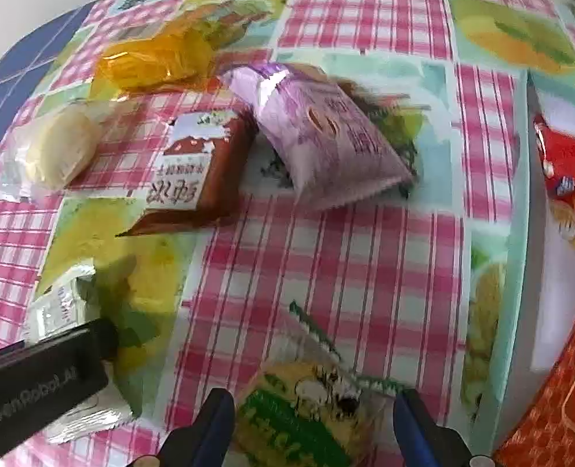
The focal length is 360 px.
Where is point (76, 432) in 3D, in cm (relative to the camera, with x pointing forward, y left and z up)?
(13.7, 11.0, -9.4)

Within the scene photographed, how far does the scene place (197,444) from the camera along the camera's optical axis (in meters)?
0.073

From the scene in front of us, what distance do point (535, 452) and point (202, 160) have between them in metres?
0.189

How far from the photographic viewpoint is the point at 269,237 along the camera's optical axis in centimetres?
17.0

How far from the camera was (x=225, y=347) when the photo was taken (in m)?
0.150

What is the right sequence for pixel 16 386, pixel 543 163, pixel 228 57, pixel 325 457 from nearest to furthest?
pixel 16 386, pixel 325 457, pixel 543 163, pixel 228 57

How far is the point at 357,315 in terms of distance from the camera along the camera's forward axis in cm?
14.7

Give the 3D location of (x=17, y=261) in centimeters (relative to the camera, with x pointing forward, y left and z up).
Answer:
(20.2, 19.4, -0.9)

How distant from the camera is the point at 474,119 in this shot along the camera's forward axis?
18.4 centimetres

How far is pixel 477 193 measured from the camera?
0.162m

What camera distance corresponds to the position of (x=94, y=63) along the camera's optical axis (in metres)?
0.287

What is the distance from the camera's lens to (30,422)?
6.1 cm

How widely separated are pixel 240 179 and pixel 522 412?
6.79 inches

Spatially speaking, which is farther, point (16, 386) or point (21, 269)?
point (21, 269)

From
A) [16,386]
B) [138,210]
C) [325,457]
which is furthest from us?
[138,210]

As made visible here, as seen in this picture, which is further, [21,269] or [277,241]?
[21,269]

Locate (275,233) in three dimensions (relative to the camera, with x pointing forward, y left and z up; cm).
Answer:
(17.1, 0.6, 0.0)

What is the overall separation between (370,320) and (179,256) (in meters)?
0.098

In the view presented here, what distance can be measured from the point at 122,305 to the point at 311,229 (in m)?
0.104

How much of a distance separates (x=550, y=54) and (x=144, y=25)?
0.985 feet

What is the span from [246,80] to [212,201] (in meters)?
0.067

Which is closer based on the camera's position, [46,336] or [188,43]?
[46,336]

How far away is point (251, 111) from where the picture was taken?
0.594 feet
